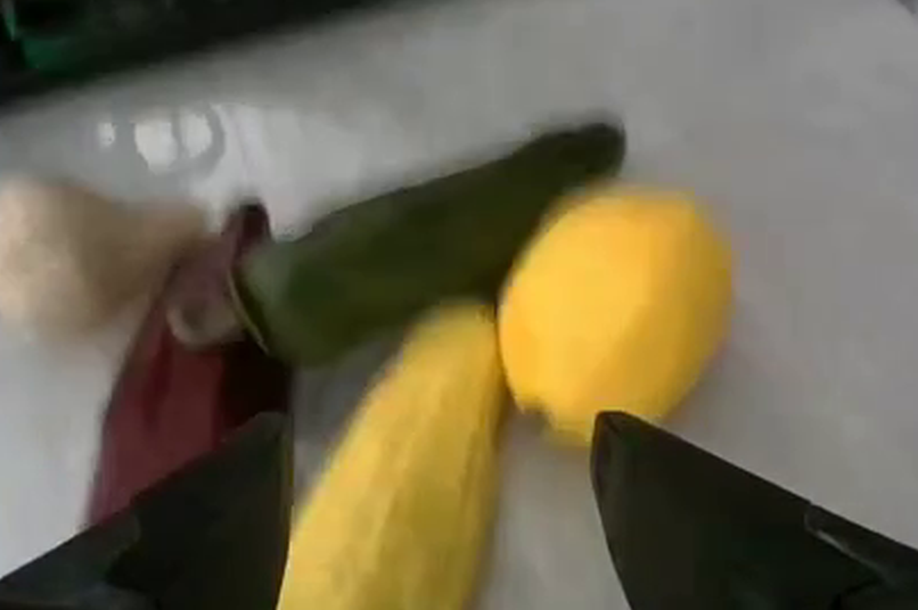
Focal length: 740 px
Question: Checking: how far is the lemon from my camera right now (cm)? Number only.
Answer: 15.3

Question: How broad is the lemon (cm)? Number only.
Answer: 4.7

